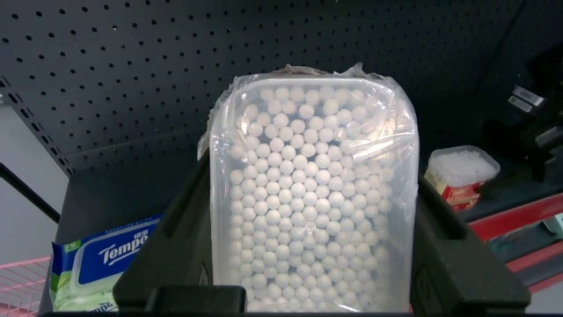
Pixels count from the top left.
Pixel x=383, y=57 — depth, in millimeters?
approximately 543 mm
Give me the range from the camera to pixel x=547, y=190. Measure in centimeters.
approximately 47.8 cm
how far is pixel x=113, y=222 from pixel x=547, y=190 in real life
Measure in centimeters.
approximately 69.9 cm
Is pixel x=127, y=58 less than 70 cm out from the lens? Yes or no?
yes
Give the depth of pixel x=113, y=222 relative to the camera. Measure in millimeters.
approximately 430 mm
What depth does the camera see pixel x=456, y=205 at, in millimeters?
approximately 439 mm
